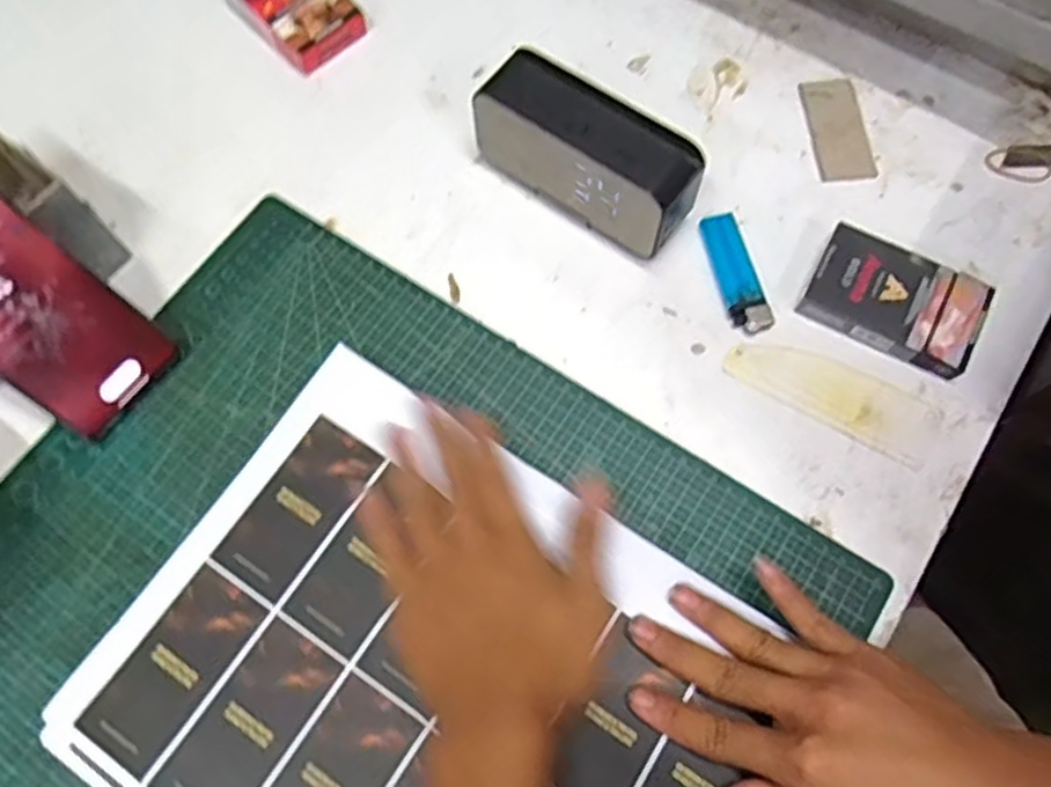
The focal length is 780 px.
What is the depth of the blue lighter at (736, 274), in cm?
48.1
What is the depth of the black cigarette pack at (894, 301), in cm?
46.9
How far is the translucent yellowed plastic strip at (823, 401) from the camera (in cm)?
45.5
